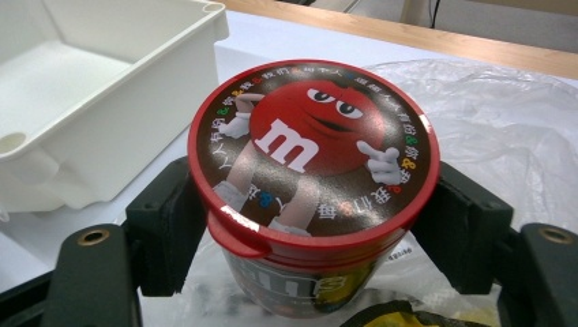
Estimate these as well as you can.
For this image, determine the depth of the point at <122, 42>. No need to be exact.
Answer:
0.33 meters.
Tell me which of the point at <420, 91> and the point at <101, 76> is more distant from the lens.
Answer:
The point at <101, 76>.
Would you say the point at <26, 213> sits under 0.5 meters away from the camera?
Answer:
Yes.
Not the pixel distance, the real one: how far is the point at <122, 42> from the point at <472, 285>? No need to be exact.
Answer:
0.39 meters.
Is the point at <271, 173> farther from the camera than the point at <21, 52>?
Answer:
No.
